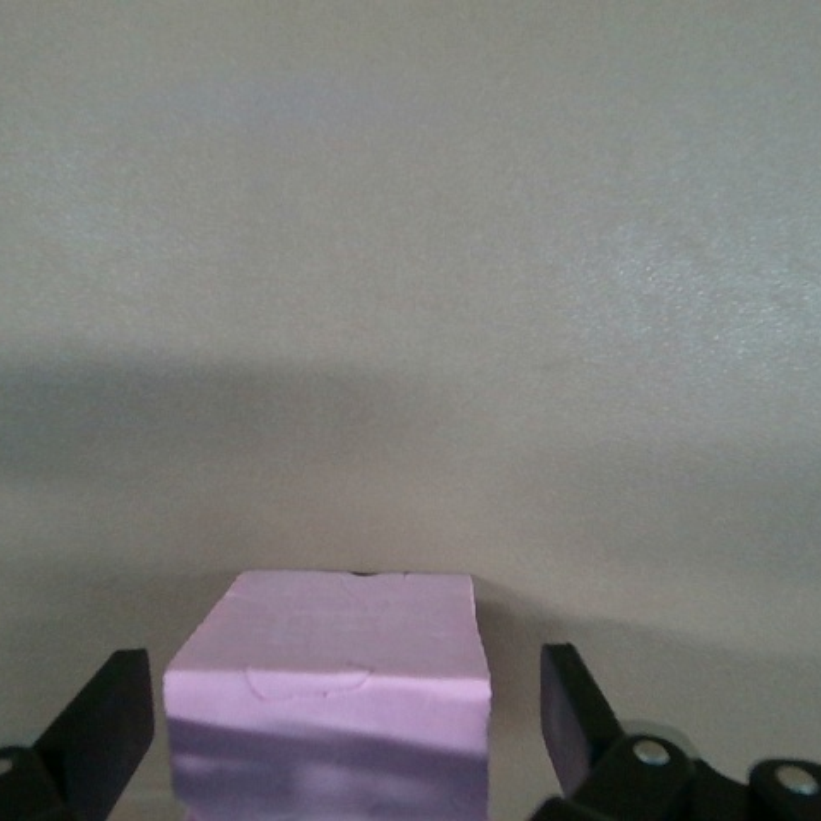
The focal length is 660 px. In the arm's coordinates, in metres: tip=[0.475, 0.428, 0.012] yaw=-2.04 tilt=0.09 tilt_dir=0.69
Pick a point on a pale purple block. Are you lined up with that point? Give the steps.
Pale purple block: at (334, 676)
Going straight down, the gripper lands at: (348, 654)
Offset right in the picture ≈ 0.004 m
Offset up in the picture ≈ 0.014 m (as if seen from straight overhead; perspective puts the point's pixel below the landing spot)
Picture right, in the arm's axes = (cos(yaw), sin(yaw)) = (cos(-2.04), sin(-2.04)) = (-0.452, -0.892)
Picture up, in the arm's axes = (-sin(yaw), cos(yaw)) = (0.892, -0.452)
Move = offset right × picture right + offset up × picture up = 0.004 × (-0.452, -0.892) + 0.014 × (0.892, -0.452) = (0.011, -0.010) m
New position = tip + move = (0.475, 0.428) + (0.011, -0.010) = (0.486, 0.418) m
Distance to move = √(0.011² + (-0.010)²) = 0.015 m
Lined up (within 0.02 m)? 0.015 < 0.02, so yes
